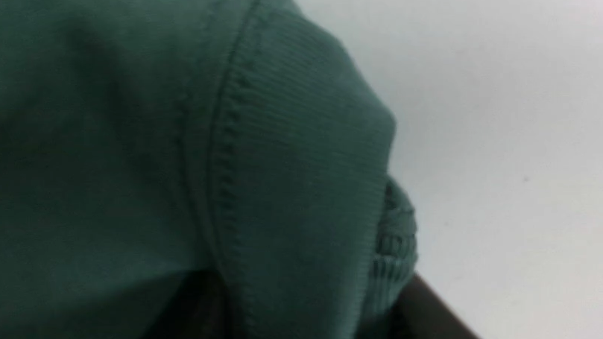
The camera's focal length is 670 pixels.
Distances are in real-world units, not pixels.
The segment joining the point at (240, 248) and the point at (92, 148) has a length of 1.2 inches.
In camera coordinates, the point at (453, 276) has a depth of 4.9 inches.
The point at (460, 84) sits 4.5 inches from the camera.
